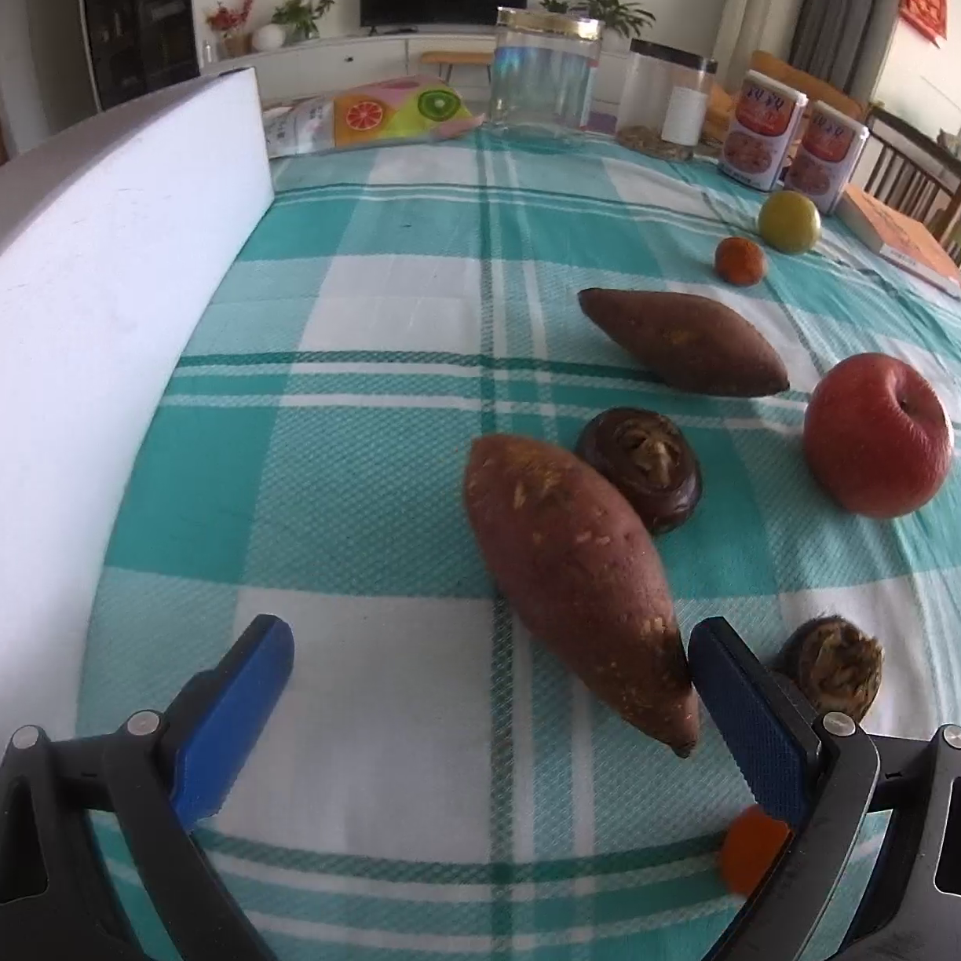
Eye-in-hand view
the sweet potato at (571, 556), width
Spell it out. Four centimetres.
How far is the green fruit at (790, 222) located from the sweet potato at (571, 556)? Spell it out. Thirty-two centimetres.
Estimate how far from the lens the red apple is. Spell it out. Thirteen centimetres.
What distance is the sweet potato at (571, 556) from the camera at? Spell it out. Eleven centimetres.
